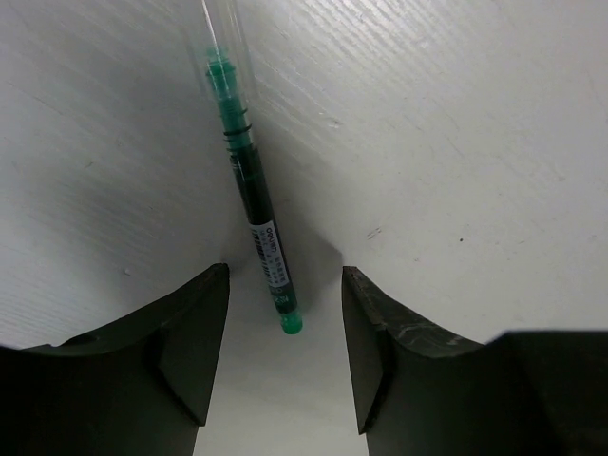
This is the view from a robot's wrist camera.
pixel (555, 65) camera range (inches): 4.8
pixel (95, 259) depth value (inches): 5.5
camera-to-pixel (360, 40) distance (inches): 4.4
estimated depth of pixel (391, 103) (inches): 4.9
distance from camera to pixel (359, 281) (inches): 4.8
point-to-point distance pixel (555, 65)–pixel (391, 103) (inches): 2.2
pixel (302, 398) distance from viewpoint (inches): 7.9
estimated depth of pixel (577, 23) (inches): 4.6
